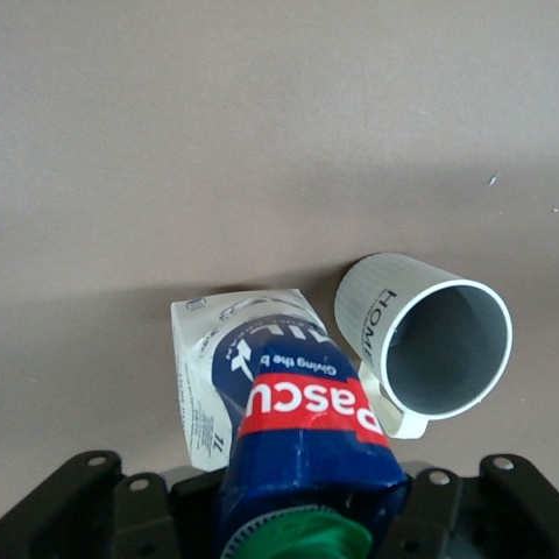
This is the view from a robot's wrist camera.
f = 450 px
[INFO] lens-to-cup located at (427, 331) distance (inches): 13
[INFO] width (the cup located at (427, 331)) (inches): 4
